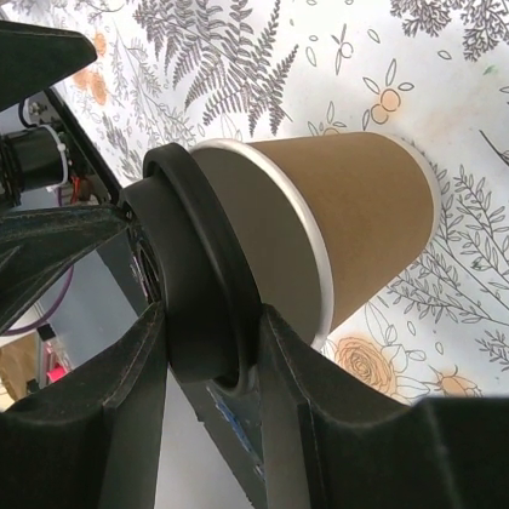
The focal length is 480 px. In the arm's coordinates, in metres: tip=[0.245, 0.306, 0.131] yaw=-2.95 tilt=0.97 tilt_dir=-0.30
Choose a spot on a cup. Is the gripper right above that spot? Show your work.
Cup: pixel (330, 213)
Going straight down, the gripper lands at: (419, 222)
Offset right in the picture ≈ 0.008 m (as if seen from straight overhead; perspective puts the point's pixel left of the landing spot)
Offset up in the picture ≈ 0.026 m
Picture right, in the arm's axes = (cos(yaw), sin(yaw)) = (cos(-2.95), sin(-2.95)) = (-0.982, -0.190)
Picture up, in the arm's axes = (-sin(yaw), cos(yaw)) = (0.190, -0.982)
Move = offset right · picture right + offset up · picture up = 0.008 · (-0.982, -0.190) + 0.026 · (0.190, -0.982) = (-0.003, -0.027) m
Target = tip + move = (0.245, 0.306) + (-0.003, -0.027) = (0.242, 0.279) m
Distance to move = √((-0.003)² + (-0.027)²) = 0.027 m
Lined up (within 0.02 m)? 0.027 ≥ 0.02, so no
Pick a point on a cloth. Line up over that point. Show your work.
Cloth: pixel (467, 56)
Going straight down, the gripper lands at: (419, 222)
Offset right in the picture ≈ 0.005 m
Offset up in the picture ≈ 0.070 m
Picture right, in the arm's axes = (cos(yaw), sin(yaw)) = (cos(-2.95), sin(-2.95)) = (-0.982, -0.190)
Picture up, in the arm's axes = (-sin(yaw), cos(yaw)) = (0.190, -0.982)
Move = offset right · picture right + offset up · picture up = 0.005 · (-0.982, -0.190) + 0.070 · (0.190, -0.982) = (0.008, -0.070) m
Target = tip + move = (0.245, 0.306) + (0.008, -0.070) = (0.253, 0.236) m
Distance to move = √(0.008² + (-0.070)²) = 0.070 m
Already lined up (within 0.02 m)? 0.070 ≥ 0.02, so no
